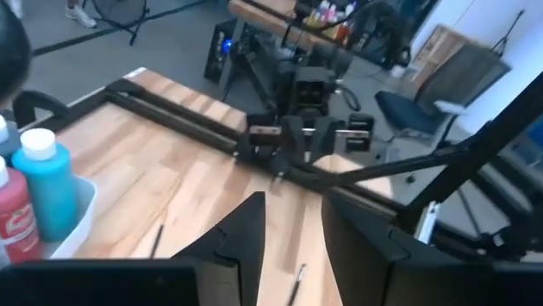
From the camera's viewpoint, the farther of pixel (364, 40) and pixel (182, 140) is pixel (364, 40).
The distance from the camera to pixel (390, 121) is 214.1 cm.
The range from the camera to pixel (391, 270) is 5.8 cm.
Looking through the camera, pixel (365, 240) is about 7.0 cm away.
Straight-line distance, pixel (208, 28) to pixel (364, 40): 217.1 cm.
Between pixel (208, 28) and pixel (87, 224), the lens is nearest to pixel (87, 224).
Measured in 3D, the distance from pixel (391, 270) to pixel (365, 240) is 1.2 cm.
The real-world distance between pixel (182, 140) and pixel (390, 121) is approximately 190.5 cm.
